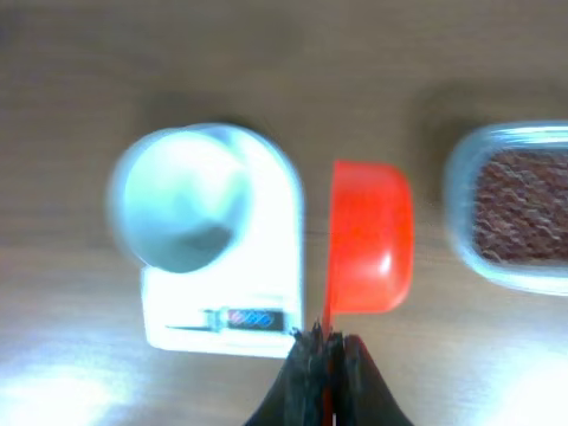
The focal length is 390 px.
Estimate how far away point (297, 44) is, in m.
0.389
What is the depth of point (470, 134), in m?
0.359
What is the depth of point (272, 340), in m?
0.373
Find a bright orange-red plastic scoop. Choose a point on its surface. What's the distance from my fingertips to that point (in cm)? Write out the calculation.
Where the fingertips would meet: pixel (335, 352), depth ~ 9.5 cm
Bright orange-red plastic scoop: pixel (372, 211), depth ~ 12.5 cm
Forward = object depth - fingertip depth = 12.5 - 9.5 = 3.0 cm
Right of the fingertips ~ 1.2 cm
Down from the fingertips ~ -3.5 cm
Straight-line distance = sqrt(forward**2 + right**2 + down**2) = sqrt(3.0**2 + 1.2**2 + (-3.5)**2) = 4.8 cm
